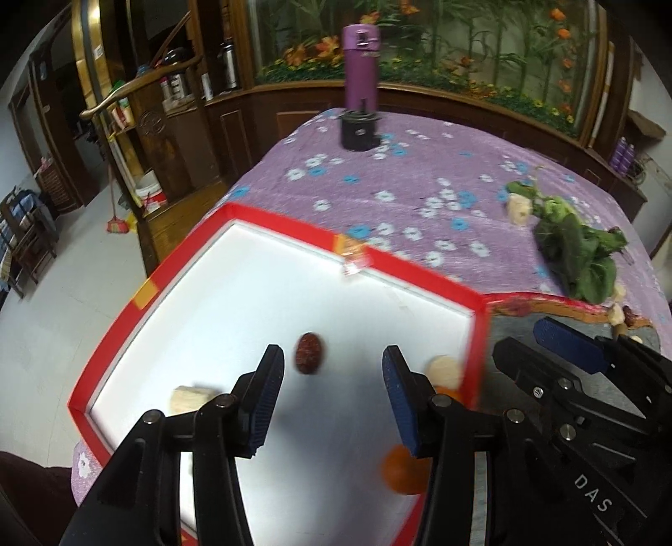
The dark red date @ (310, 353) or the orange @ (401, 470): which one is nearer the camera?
the orange

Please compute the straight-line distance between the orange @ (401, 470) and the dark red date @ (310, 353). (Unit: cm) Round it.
about 9 cm

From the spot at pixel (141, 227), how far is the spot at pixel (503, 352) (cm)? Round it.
about 101 cm

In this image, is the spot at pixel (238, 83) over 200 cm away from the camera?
no

